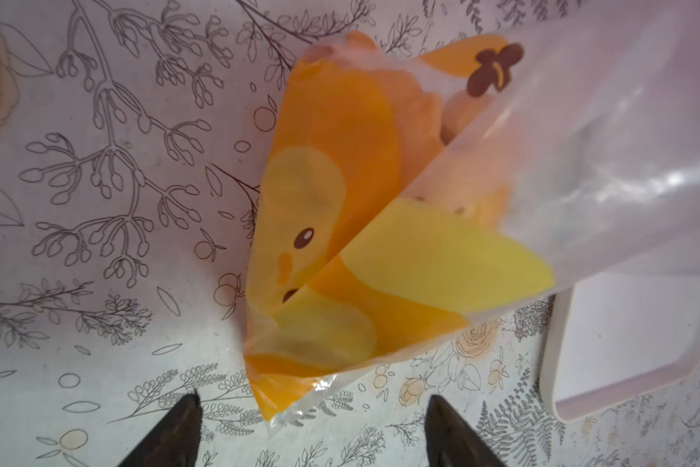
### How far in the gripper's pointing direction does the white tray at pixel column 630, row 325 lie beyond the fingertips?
Along the tool axis, the white tray sits beyond the tool tip by 14.7cm.

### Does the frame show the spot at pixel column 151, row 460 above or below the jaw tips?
The spot at pixel column 151, row 460 appears below the jaw tips in the frame.

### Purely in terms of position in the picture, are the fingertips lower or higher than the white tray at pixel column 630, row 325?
In the picture, the fingertips appear lower than the white tray at pixel column 630, row 325.

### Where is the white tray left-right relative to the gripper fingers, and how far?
To line the gripper up with the white tray, it needs to move 27.5cm to the right.

